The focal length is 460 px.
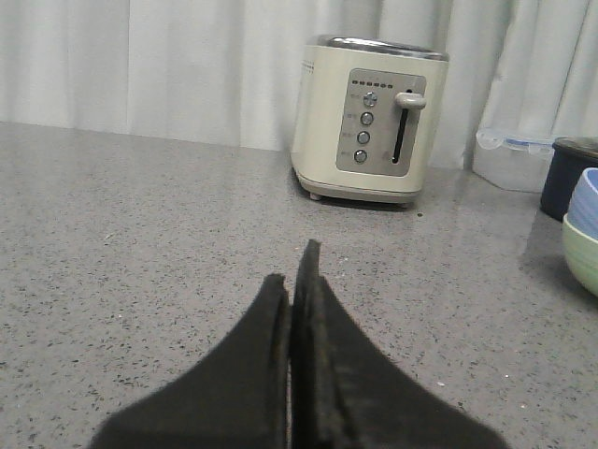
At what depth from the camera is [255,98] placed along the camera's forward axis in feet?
2.438

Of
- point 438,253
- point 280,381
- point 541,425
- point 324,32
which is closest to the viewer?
point 280,381

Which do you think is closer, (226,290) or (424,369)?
(424,369)

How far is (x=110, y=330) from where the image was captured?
26.8 centimetres

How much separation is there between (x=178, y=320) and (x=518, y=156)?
573 mm

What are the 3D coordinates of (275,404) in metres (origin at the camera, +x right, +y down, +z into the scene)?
(-0.004, 0.030, 0.068)

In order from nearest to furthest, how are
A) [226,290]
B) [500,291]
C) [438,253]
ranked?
1. [226,290]
2. [500,291]
3. [438,253]

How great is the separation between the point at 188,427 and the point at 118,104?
2.472 ft

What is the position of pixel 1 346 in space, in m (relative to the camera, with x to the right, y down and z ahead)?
(-0.158, 0.076, 0.245)

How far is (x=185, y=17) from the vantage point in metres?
0.694

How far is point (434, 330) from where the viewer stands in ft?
1.005

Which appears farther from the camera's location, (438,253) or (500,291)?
(438,253)

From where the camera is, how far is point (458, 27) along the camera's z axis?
0.710 meters

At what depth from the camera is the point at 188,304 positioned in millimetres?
303

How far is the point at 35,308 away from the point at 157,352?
8.8 centimetres

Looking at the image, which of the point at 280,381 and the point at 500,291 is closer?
the point at 280,381

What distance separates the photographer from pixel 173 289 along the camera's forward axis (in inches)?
12.54

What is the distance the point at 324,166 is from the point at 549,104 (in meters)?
0.494

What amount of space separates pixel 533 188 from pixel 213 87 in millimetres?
516

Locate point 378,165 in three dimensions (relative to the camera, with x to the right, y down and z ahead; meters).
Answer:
(0.087, -0.043, 0.506)

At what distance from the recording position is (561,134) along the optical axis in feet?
2.614

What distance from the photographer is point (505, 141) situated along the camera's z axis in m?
0.685

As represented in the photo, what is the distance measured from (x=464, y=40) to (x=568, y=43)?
179mm
